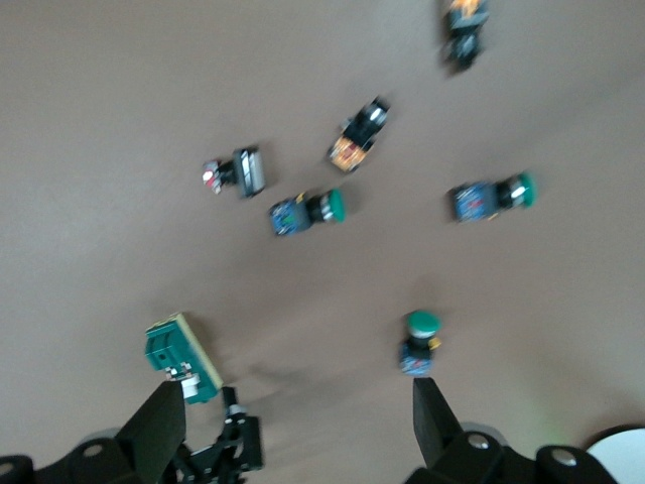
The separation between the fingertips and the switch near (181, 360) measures 36.9 centimeters.
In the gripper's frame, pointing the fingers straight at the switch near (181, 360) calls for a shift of 16.4 centimeters left and 12.1 centimeters down.
